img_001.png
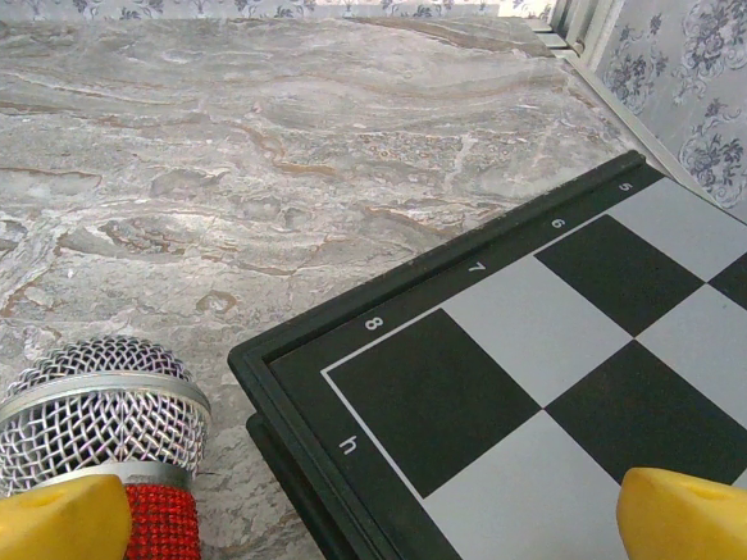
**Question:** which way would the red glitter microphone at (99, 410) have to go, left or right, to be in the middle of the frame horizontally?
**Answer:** right

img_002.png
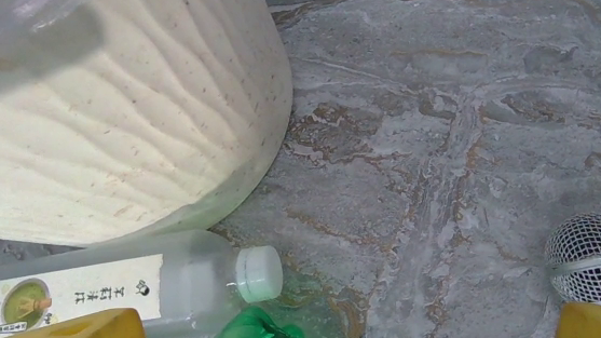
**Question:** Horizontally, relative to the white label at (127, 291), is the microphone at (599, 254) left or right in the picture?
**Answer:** right

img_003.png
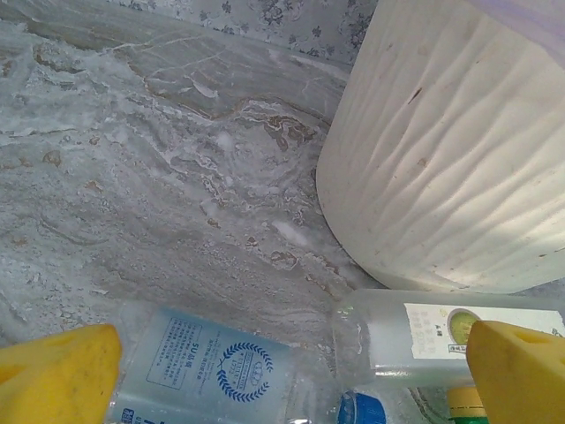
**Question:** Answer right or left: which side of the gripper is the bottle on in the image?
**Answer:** right

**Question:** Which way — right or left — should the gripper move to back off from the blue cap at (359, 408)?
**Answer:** left

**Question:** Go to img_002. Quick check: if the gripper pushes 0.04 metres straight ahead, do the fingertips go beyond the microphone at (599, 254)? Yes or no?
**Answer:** no

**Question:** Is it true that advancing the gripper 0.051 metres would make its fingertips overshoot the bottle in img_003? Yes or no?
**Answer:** no

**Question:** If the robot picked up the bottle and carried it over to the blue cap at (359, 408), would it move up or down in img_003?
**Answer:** down

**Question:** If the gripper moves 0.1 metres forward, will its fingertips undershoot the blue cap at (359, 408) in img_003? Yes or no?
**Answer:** no

